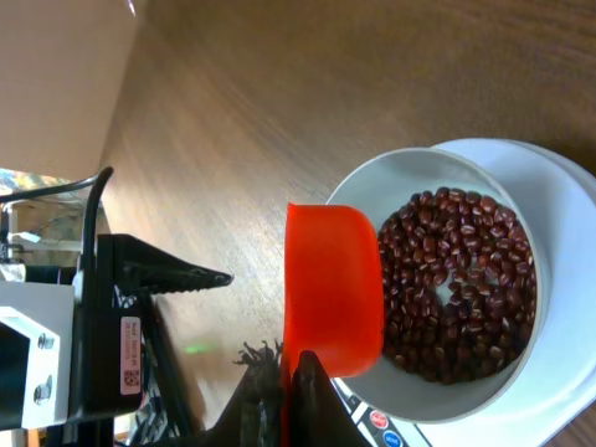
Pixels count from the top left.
How far are point (473, 289) and point (160, 301) from each other?
A: 11.2 centimeters
B: 49.1 centimeters
C: 23.5 centimeters
D: 102.8 centimeters
Answer: B: 49.1 centimeters
Which lies at the greater depth: point (109, 397) or point (407, 294)?
A: point (109, 397)
B: point (407, 294)
Answer: B: point (407, 294)
Straight-line distance, point (407, 294) to point (180, 322)?
A: 64.5 centimeters
B: 24.1 centimeters
C: 39.5 centimeters
Answer: C: 39.5 centimeters
Quick sanity check: point (252, 294) more than 78 centimeters out from the camera?
A: No
B: Yes
Answer: A: No
Determine whether point (417, 328) is positioned at a distance of less than 40 centimeters from the camera.
A: No
B: Yes
Answer: B: Yes
Is point (473, 289) at a shallower depth than point (160, 301)?
A: No
B: Yes
Answer: B: Yes
Looking at this photo, what's the depth of point (180, 322)?
A: 21.7 centimeters
B: 34.1 centimeters
C: 53.5 centimeters
Answer: C: 53.5 centimeters
